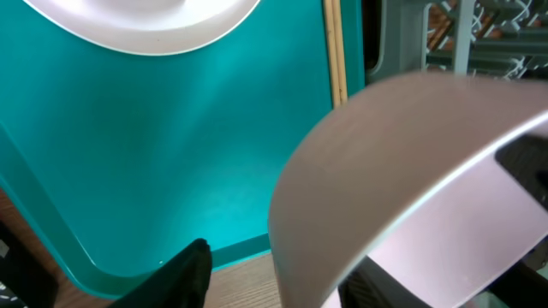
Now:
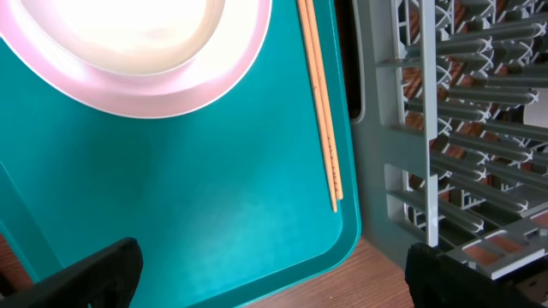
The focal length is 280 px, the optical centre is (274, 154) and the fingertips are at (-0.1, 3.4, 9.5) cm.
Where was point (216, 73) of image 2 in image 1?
[219, 8]
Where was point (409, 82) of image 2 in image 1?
[433, 30]
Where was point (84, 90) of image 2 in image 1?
[78, 21]
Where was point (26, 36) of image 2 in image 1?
out of view
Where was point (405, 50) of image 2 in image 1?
out of view
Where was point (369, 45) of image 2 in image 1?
out of view
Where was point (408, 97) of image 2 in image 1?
[430, 48]
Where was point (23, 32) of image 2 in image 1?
out of view
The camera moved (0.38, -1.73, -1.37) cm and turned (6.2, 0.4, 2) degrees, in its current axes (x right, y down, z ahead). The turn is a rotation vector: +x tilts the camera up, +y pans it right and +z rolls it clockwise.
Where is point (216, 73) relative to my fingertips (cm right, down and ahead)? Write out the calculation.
Same point in image 1: (219, 8)
Lens distortion: small
Without the rotation = (219, 8) rotated by (-6.2, -0.4, -2) degrees = (215, 46)
Shift in y = 46 − 73 = -27 px
Pixels from centre = 46 − 154 = -108 px
Depth = (focal length × move down − pixels from centre × move ahead) ÷ shift = (280 × (-1.73) − (-108) × (-1.37)) ÷ (-27) = (-484.4 − 147.96) ÷ (-27) = -632.36 ÷ (-27) = 23.4 cm
Right of the camera = (x − centre x) × depth ÷ focal length = (216 − 274) × 23.4 ÷ 280 = -4.8 cm
Down from the camera = (y − centre y) × depth ÷ focal length = (73 − 154) × 23.4 ÷ 280 = -6.8 cm
From the fingertips = (right, down, depth) − fingertips = (-4.8, -6.8, 23.4) − (-0.1, 3.4, 9.5) = (-4.7, -10.2, 13.9) cm
Between the fingers? no
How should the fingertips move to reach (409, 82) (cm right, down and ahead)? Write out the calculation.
Same point in image 1: (433, 30)
Lens distortion: small
Without the rotation = (433, 30) rotated by (-6.2, -0.4, -2) degrees = (420, 60)
Shift in y = 60 − 82 = -22 px
Pixels from centre = 60 − 154 = -94 px
Depth = (focal length × move down − pixels from centre × move ahead) ÷ shift = (280 × (-1.73) − (-94) × (-1.37)) ÷ (-22) = (-484.4 − 128.78) ÷ (-22) = -613.18 ÷ (-22) = 27.9 cm
Right of the camera ≈ 13.6 cm
Down from the camera ≈ -7.3 cm
From the fingertips = (right, down, depth) − fingertips = (13.6, -7.3, 27.9) − (-0.1, 3.4, 9.5) = (13.7, -10.7, 18.4) cm
Between the fingers? no
